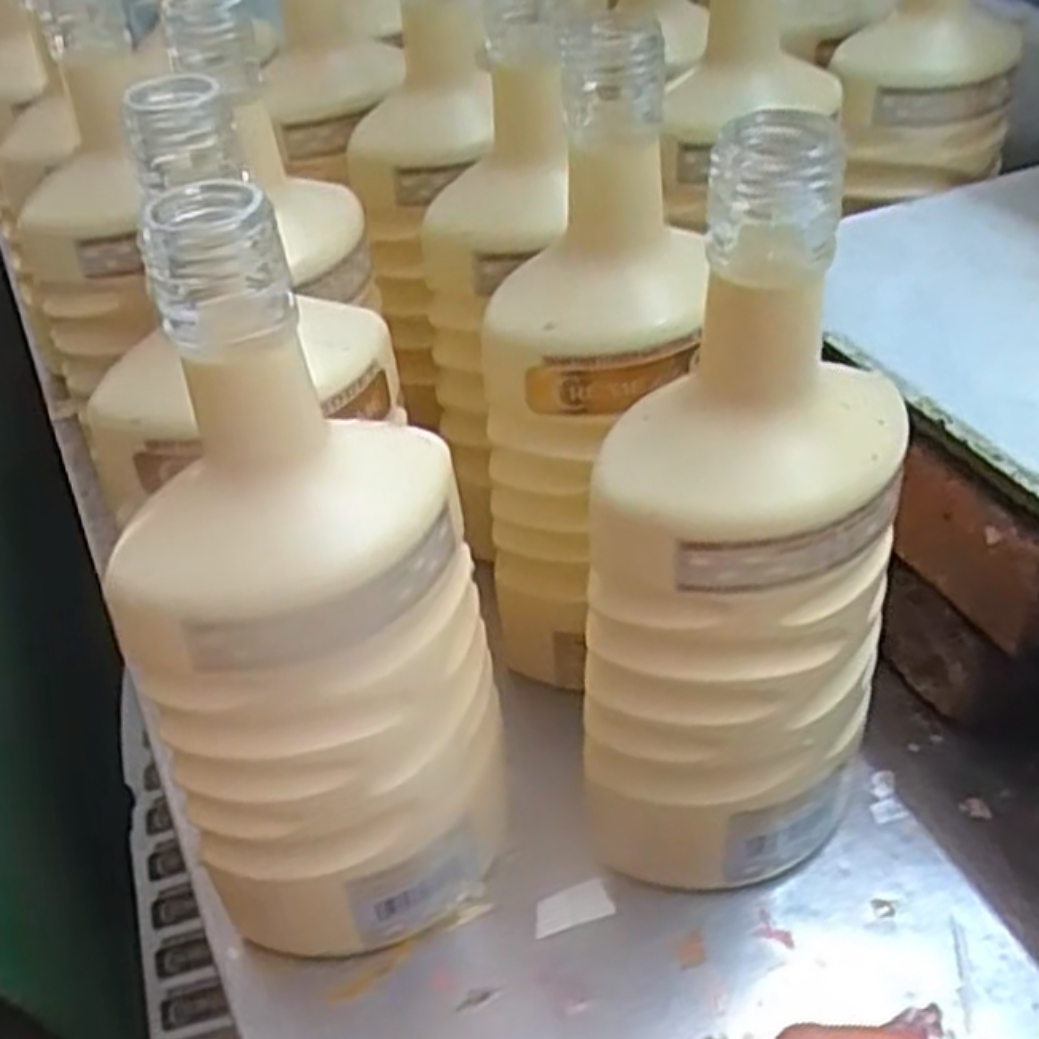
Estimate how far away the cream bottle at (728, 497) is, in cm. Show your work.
Edge pixels: (797, 112), (689, 888)
True span ≈ 23.0 cm
Span in pixels = √((797 - 689)² + (888 - 112)²) = 783 px
Focal length ≈ 1090 px
Depth = focal length · true span / span in pixels = 1090 · 23.0 / 783 = 32.0 cm
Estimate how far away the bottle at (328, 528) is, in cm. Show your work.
Edge pixels: (203, 182), (366, 951)
True span ≈ 23.1 cm
Span in pixels = √((366 - 203)² + (951 - 182)²) = 786 px
Depth = focal length · true span / span in pixels = 1090 · 23.1 / 786 = 32.0 cm
